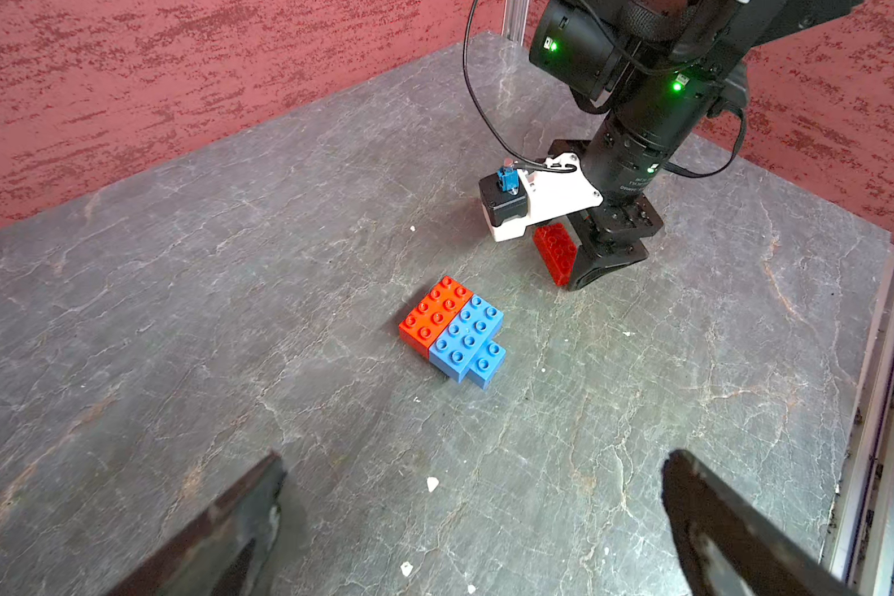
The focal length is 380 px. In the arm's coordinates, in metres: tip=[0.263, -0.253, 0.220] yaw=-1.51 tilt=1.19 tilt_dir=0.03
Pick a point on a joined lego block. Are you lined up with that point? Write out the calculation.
Joined lego block: at (478, 322)
Where the gripper would land if lowered straight down: (451, 559)
Error right in the picture ≈ 0.015 m
Error up in the picture ≈ 0.144 m
Picture right, in the arm's axes = (cos(yaw), sin(yaw)) = (cos(-1.51), sin(-1.51)) = (0.061, -0.998)
Picture up, in the arm's axes = (-sin(yaw), cos(yaw)) = (0.998, 0.061)
Move = error right · picture right + error up · picture up = 0.015 · (0.061, -0.998) + 0.144 · (0.998, 0.061) = (0.145, -0.006) m
Goal = tip + move = (0.263, -0.253) + (0.145, -0.006) = (0.408, -0.259) m
Length of the move = √(0.145² + (-0.006)²) = 0.145 m
Lined up (within 0.02 m)? 0.145 ≥ 0.02, so no
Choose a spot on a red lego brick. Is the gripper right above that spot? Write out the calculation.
Red lego brick: at (440, 306)
Where the gripper would land if lowered straight down: (451, 559)
Error right in the picture ≈ -0.016 m
Error up in the picture ≈ 0.160 m
Picture right, in the arm's axes = (cos(yaw), sin(yaw)) = (cos(-1.51), sin(-1.51)) = (0.061, -0.998)
Picture up, in the arm's axes = (-sin(yaw), cos(yaw)) = (0.998, 0.061)
Move = error right · picture right + error up · picture up = -0.016 · (0.061, -0.998) + 0.160 · (0.998, 0.061) = (0.159, 0.026) m
Goal = tip + move = (0.263, -0.253) + (0.159, 0.026) = (0.422, -0.227) m
Length of the move = √(0.159² + 0.026²) = 0.161 m
Lined up (within 0.02 m)? 0.161 ≥ 0.02, so no
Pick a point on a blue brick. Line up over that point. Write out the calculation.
Blue brick: at (489, 358)
Where the gripper would land if lowered straight down: (451, 559)
Error right in the picture ≈ 0.027 m
Error up in the picture ≈ 0.126 m
Picture right, in the arm's axes = (cos(yaw), sin(yaw)) = (cos(-1.51), sin(-1.51)) = (0.061, -0.998)
Picture up, in the arm's axes = (-sin(yaw), cos(yaw)) = (0.998, 0.061)
Move = error right · picture right + error up · picture up = 0.027 · (0.061, -0.998) + 0.126 · (0.998, 0.061) = (0.127, -0.019) m
Goal = tip + move = (0.263, -0.253) + (0.127, -0.019) = (0.390, -0.272) m
Length of the move = √(0.127² + (-0.019)²) = 0.128 m
Lined up to begin with (within 0.02 m)? 0.128 ≥ 0.02, so no
